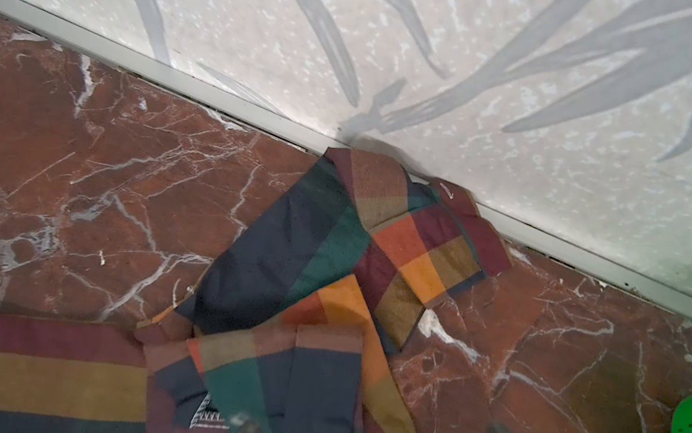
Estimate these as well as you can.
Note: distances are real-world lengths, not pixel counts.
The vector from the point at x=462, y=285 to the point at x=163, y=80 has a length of 0.343m.
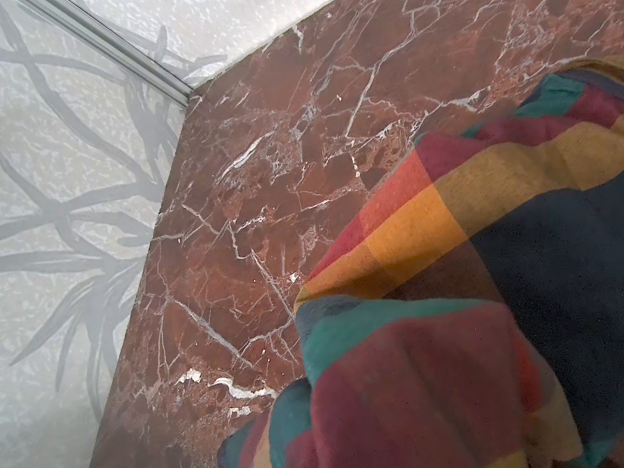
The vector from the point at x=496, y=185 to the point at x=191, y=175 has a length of 0.592m.
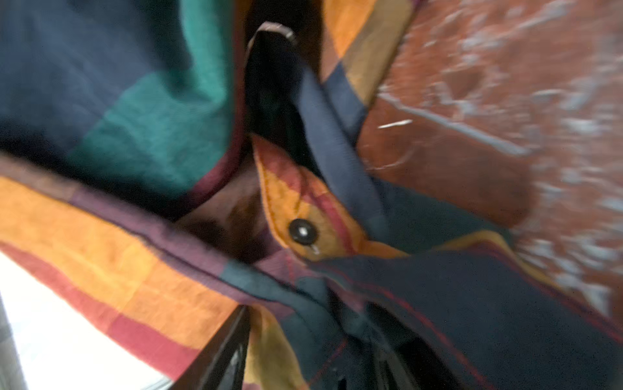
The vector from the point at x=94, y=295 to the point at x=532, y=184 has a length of 0.158m.
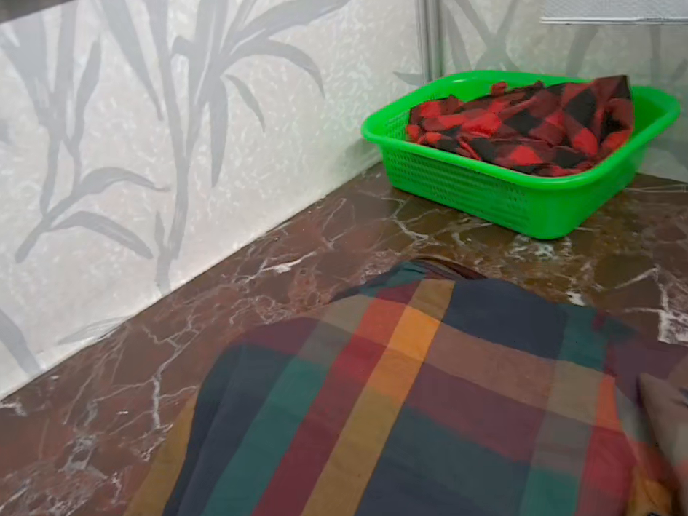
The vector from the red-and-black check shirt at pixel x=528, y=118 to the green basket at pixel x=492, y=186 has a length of 0.154m.
